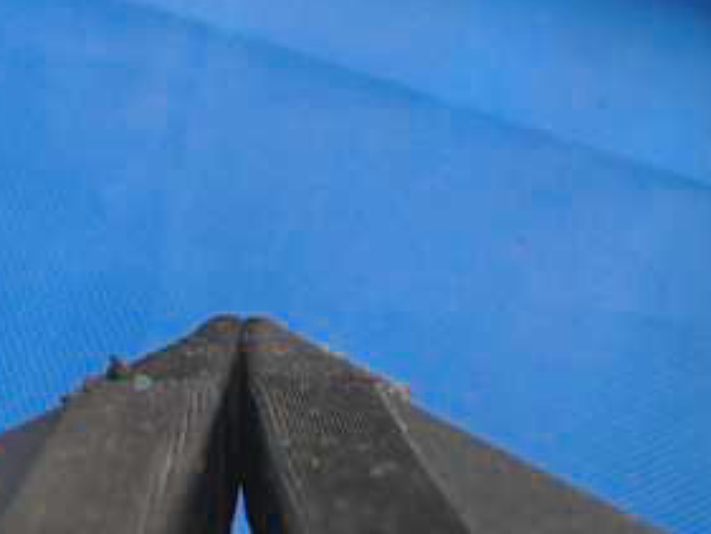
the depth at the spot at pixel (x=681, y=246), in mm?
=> 275 millimetres
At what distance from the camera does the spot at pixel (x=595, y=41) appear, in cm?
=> 30.5 centimetres
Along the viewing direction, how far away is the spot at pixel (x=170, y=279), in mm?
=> 257 millimetres
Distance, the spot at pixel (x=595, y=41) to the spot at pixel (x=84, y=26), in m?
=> 0.095 metres
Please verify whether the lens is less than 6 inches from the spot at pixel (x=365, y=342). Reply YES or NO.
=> NO
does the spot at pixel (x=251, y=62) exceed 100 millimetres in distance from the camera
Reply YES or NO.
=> YES
